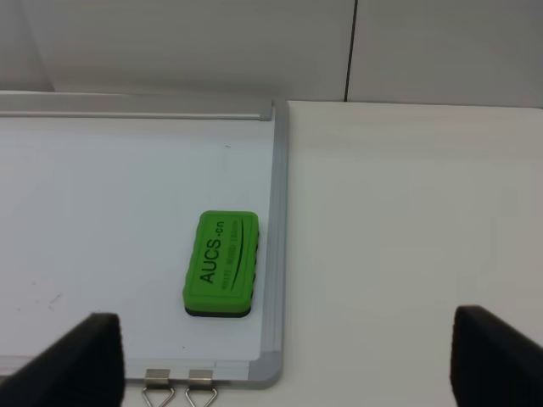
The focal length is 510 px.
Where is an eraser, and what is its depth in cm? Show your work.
Location: (221, 264)
Endpoints: (190, 260), (255, 266)
Size in pixels = √((255 − 190)² + (266 − 260)²) = 65 px
Real size ≈ 5.8 cm
Depth = focal length × real size ÷ size in pixels = 510 × 5.8 ÷ 65 = 45.5 cm
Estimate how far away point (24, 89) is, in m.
0.712
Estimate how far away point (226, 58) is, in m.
0.649
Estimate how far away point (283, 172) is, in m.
0.569
